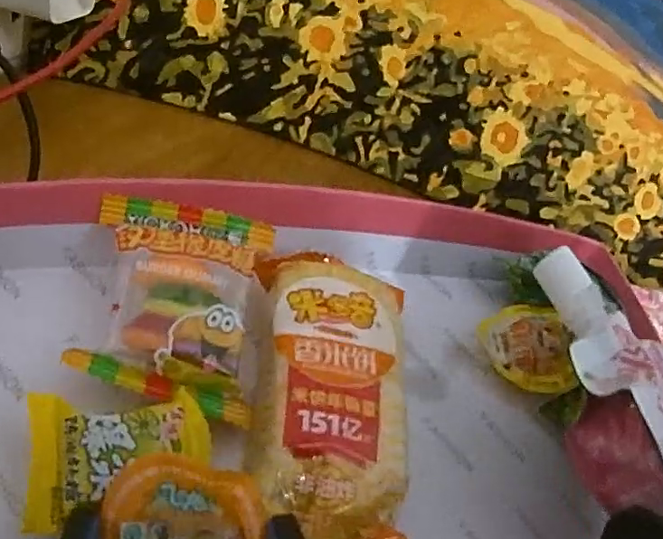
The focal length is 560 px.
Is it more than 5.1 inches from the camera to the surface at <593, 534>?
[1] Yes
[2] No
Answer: 1
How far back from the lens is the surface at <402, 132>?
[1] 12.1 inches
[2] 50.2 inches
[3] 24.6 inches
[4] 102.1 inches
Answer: 1
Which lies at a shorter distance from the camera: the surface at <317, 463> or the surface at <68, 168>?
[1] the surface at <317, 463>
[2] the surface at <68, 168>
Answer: 1
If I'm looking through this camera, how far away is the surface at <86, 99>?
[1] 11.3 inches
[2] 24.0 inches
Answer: 1
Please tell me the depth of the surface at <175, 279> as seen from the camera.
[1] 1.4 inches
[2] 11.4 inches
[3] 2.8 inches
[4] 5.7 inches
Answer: 4
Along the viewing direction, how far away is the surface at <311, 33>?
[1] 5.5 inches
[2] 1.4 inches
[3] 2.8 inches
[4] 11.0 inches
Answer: 4
